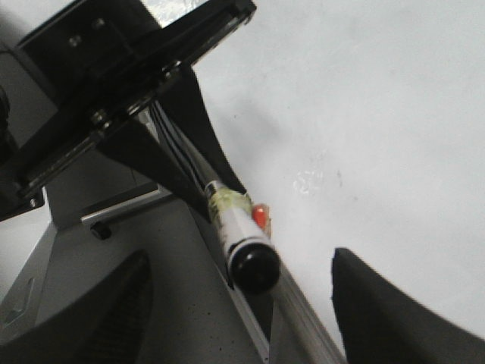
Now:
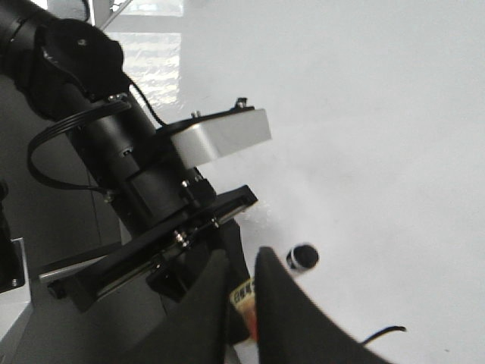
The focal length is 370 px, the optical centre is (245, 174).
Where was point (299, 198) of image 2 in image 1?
[335, 58]
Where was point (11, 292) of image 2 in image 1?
[31, 213]
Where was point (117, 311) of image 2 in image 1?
[158, 246]
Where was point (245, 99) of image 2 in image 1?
moved
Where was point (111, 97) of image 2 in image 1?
moved
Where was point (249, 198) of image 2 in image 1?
moved
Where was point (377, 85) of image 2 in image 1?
out of view
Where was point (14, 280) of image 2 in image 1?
[33, 201]
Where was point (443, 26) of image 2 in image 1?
out of view
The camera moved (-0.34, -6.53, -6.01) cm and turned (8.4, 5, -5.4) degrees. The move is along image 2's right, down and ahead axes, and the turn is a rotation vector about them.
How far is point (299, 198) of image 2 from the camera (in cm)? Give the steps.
In image 1: (335, 58)
Lens distortion: small
Corrected for the turn = (335, 58) rotated by (-8.4, -5, 5.4) degrees = (307, 124)
Shift in y = 124 - 198 = -74 px
Pixels from centre = 124 - 174 = -50 px
Depth = (focal length * move down - pixels from centre * move ahead) / shift = (370 * (-6.53) - (-50) * (-6.01)) / (-74) = (-2416.1 - 300.5) / (-74) = -2716.6 / (-74) = 36.7 cm
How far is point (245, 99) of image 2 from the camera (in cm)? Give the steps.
In image 1: it moved, so can't triangulate
Depth by eye ~ 22.6 cm
